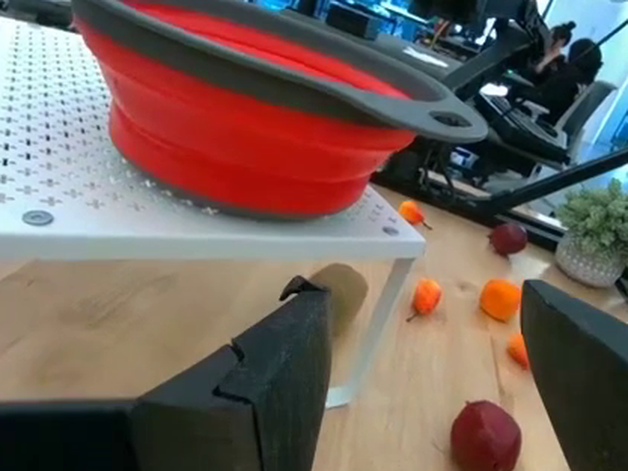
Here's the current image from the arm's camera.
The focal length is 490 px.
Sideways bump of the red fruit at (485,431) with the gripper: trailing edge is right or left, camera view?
left

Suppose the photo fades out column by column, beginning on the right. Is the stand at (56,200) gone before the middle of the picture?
no

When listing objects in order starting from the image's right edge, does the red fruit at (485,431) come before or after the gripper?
before

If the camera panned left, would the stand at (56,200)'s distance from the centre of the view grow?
no

